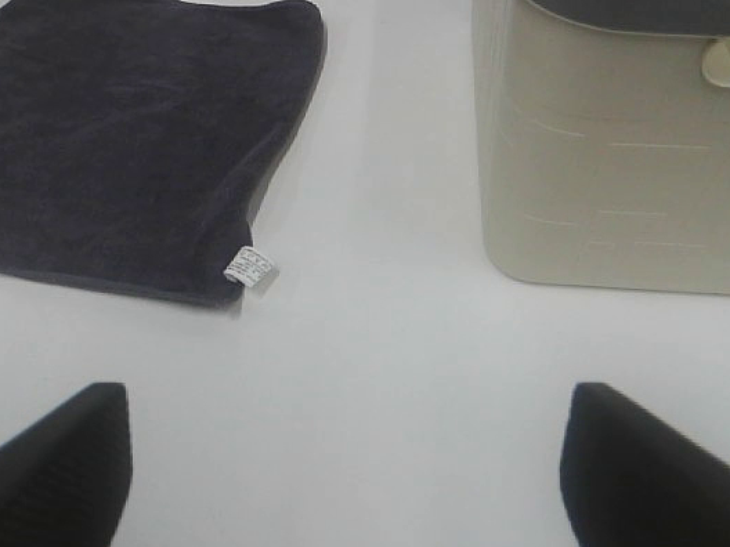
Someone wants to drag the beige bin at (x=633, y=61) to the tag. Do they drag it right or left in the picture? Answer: left
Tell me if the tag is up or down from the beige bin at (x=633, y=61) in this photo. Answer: down
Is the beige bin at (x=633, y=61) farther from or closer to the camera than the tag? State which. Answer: closer
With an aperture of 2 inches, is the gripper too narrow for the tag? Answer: nope
